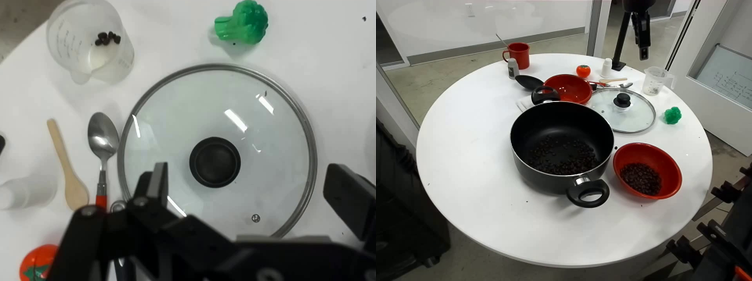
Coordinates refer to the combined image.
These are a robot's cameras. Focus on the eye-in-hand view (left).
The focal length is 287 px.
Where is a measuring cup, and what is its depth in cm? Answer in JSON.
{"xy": [92, 39], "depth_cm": 38.4}
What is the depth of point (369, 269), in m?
0.074
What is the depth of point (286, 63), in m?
0.370
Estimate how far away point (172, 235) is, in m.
0.089
